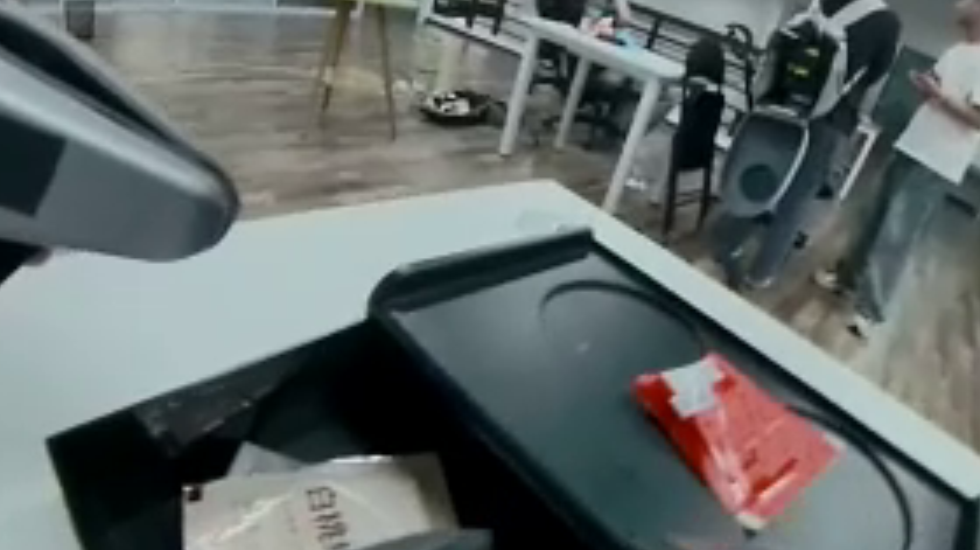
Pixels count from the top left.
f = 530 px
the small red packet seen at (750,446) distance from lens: 7 inches
